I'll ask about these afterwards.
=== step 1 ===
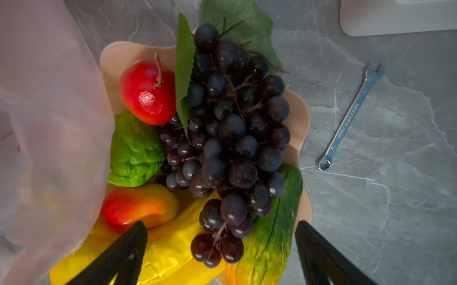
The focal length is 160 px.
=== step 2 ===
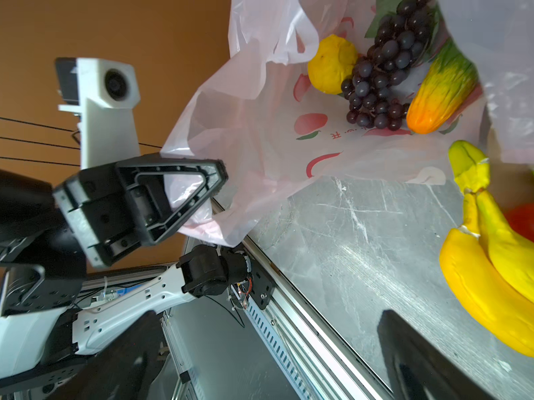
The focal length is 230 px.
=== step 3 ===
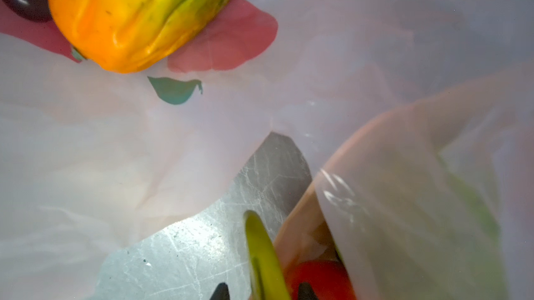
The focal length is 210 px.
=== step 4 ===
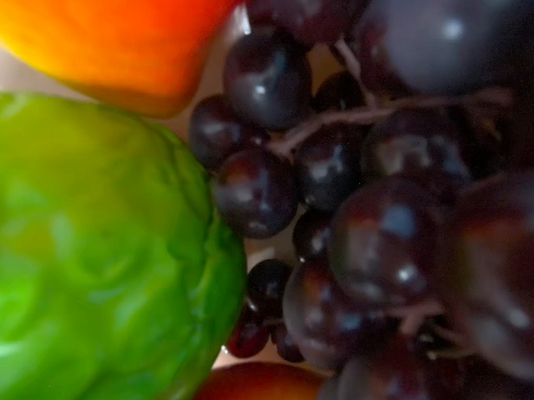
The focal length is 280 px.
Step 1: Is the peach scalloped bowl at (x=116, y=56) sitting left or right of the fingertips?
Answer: Left
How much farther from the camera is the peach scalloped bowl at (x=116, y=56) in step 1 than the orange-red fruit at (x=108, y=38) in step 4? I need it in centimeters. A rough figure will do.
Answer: 10 cm
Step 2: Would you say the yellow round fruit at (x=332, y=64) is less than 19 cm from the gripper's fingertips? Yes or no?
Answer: No
